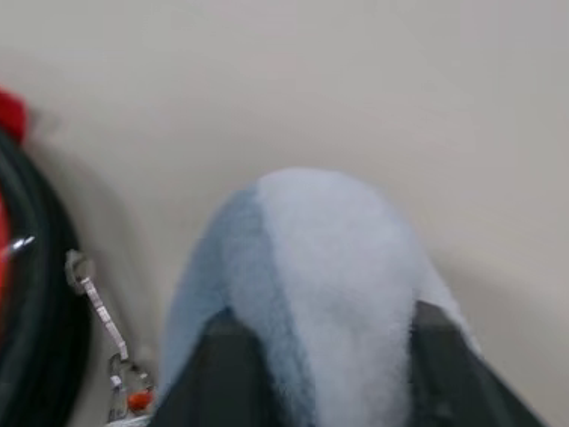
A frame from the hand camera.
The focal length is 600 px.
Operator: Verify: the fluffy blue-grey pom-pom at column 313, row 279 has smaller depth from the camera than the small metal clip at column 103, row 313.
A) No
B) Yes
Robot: B)
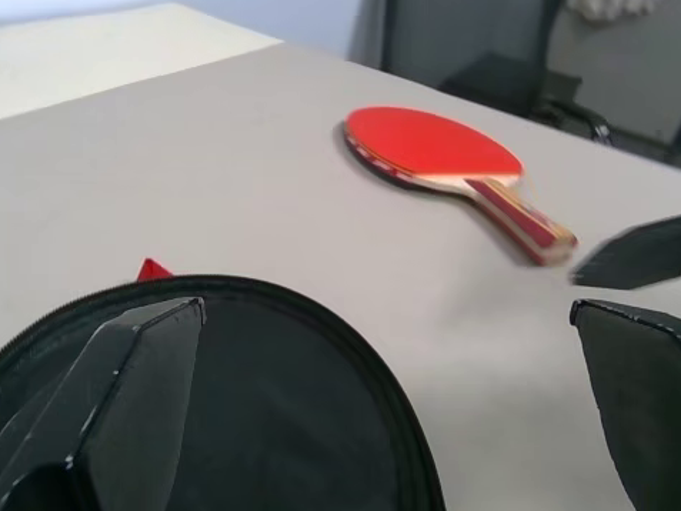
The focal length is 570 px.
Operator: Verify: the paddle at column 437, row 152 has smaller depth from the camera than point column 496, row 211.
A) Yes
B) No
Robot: B)
